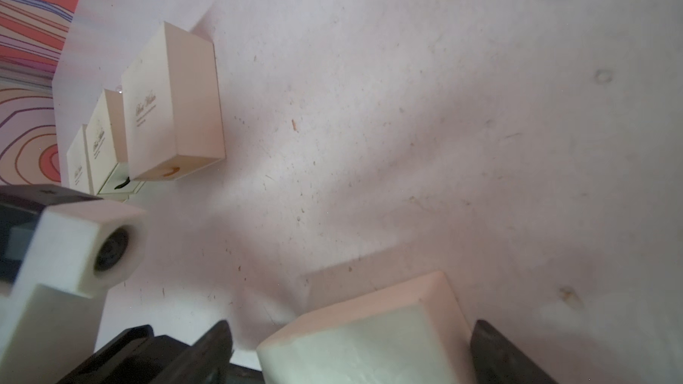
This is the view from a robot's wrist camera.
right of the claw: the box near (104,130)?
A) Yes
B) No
B
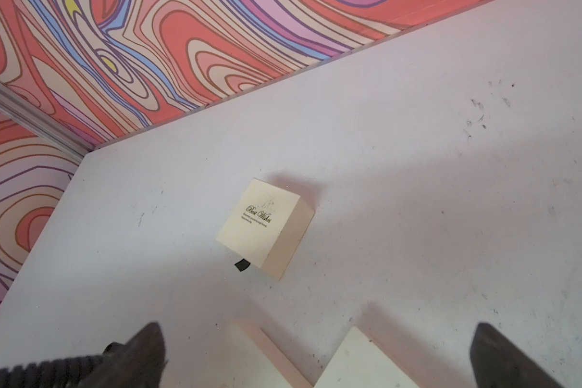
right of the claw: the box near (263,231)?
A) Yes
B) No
B
